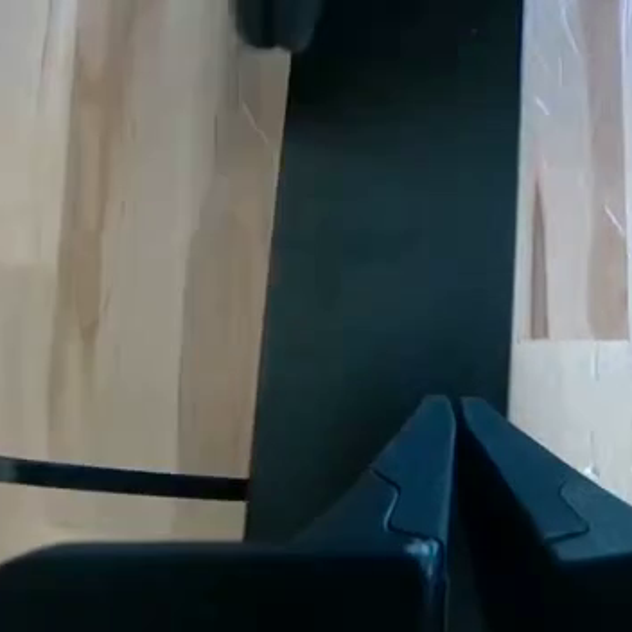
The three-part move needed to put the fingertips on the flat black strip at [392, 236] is 1 centimeter to the left, 2 centimeters up and 5 centimeters forward.
